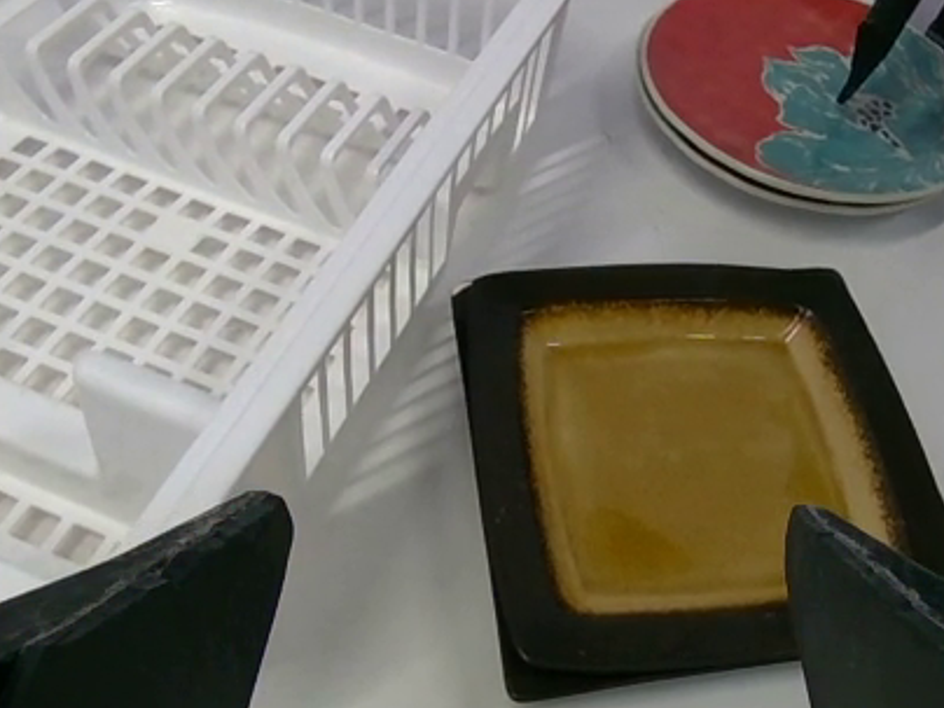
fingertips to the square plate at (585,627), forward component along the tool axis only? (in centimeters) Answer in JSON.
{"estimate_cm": 7.9}
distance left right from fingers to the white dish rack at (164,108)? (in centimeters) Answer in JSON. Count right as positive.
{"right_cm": -21.4}
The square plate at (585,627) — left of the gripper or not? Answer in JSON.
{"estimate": false}
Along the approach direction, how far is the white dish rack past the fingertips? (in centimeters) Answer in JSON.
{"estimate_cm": 35.6}
